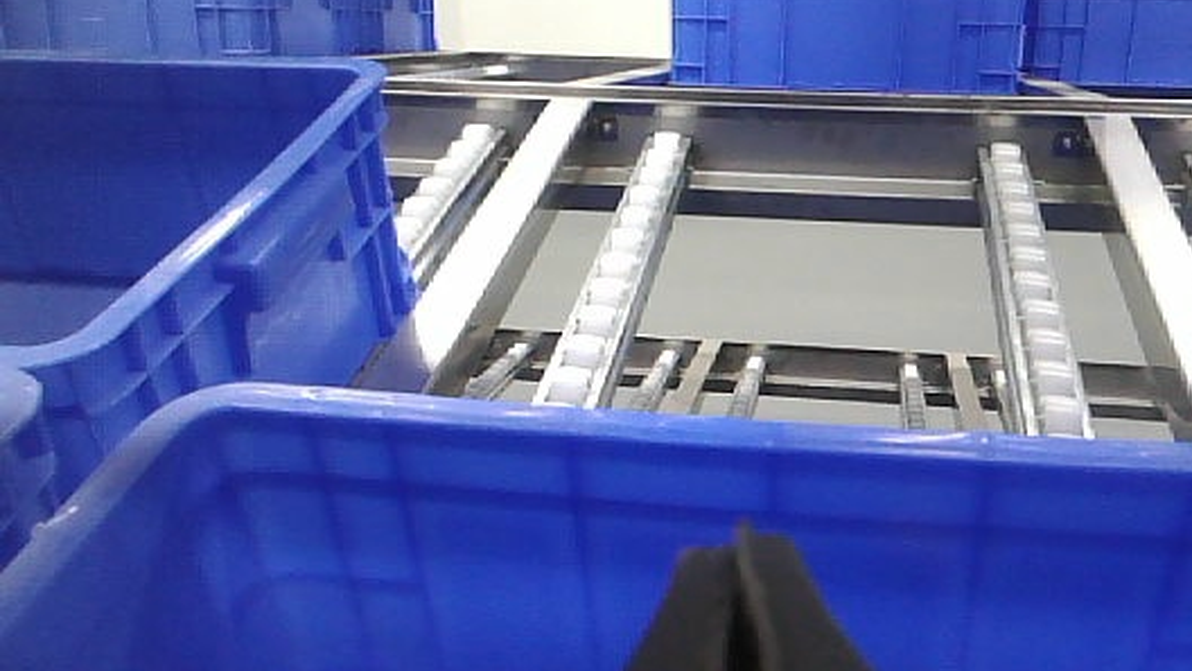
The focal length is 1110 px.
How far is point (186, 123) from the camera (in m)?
0.70
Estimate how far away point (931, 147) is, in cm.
101.6
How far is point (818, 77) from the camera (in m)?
1.39
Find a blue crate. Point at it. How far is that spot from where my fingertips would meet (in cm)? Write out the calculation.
Where the fingertips would meet: at (744, 627), depth ≈ 11.7 cm
Blue crate: at (764, 19), depth ≈ 137.4 cm
Forward = object depth − fingertip depth = 137.4 − 11.7 = 125.7 cm
Right of the fingertips ≈ 5.7 cm
Down from the fingertips ≈ -40.6 cm
Total distance = √(forward² + right² + down²) = √(125.7² + 5.7² + (-40.6)²) = 132.2 cm
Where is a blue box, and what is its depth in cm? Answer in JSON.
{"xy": [197, 236], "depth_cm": 49.8}
